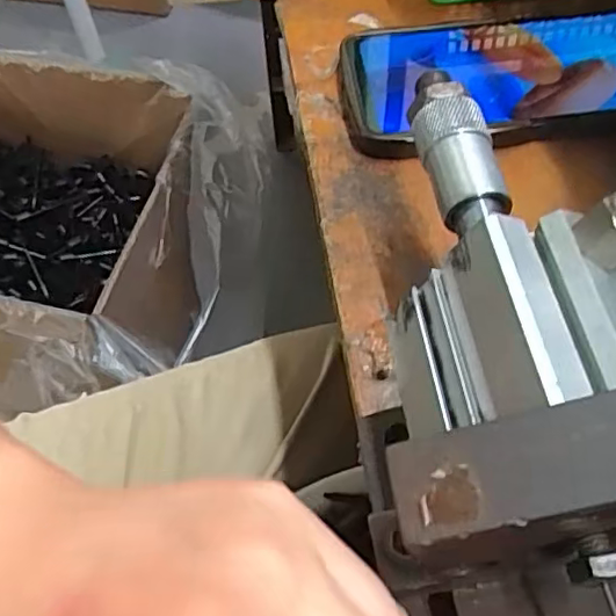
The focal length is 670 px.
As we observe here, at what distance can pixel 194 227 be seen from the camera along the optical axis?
0.606m

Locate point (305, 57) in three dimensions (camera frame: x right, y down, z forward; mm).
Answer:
(-1, -130, 334)

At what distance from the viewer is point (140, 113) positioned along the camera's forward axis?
0.764m

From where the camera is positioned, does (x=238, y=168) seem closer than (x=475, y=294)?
No

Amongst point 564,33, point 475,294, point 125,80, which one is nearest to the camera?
point 475,294

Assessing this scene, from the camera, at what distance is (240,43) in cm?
150.3

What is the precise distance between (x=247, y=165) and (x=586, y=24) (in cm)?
35.1

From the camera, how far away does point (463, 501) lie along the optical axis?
0.417ft

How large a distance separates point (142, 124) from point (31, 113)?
14.1cm

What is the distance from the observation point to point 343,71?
32.2 cm

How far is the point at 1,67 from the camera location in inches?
29.50

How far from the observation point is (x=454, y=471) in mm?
130

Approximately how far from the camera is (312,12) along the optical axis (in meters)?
0.355

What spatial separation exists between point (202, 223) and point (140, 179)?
0.280 m

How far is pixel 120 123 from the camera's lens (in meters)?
0.791

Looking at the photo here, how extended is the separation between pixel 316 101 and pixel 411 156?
60 millimetres

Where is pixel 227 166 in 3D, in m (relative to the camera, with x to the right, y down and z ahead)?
(-0.077, -0.137, 0.633)

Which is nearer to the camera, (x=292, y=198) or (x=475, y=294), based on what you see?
(x=475, y=294)

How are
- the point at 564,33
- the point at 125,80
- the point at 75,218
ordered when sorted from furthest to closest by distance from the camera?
the point at 75,218
the point at 125,80
the point at 564,33

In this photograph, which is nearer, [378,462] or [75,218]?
[378,462]

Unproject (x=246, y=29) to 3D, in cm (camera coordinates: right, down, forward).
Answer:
(-14.0, -63.3, 147.1)

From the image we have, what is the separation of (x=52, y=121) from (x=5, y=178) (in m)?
0.092

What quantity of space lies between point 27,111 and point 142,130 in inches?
5.65
